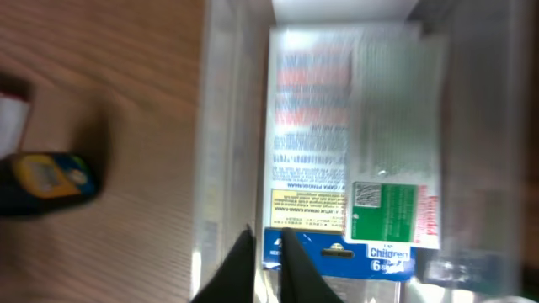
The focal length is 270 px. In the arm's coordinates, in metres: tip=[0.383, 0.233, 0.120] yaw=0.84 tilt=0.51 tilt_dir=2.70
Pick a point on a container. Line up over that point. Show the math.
Container: at (470, 269)
Going straight down, the gripper lands at: (288, 209)
Gap right in the picture: about 0.132 m
Gap up in the picture: about -0.045 m
Picture right, in the arm's axes = (cos(yaw), sin(yaw)) = (cos(0.84), sin(0.84)) = (0.667, 0.745)
Picture up, in the arm's axes = (-sin(yaw), cos(yaw)) = (-0.745, 0.667)
Move = gap right * picture right + gap up * picture up = 0.132 * (0.667, 0.745) + (-0.045) * (-0.745, 0.667) = (0.122, 0.068) m
Target = tip + move = (0.383, 0.233) + (0.122, 0.068) = (0.505, 0.301) m
Distance to move = sqrt(0.122^2 + 0.068^2) = 0.140 m
Lined up to begin with (within 0.02 m)? 0.140 >= 0.02, so no
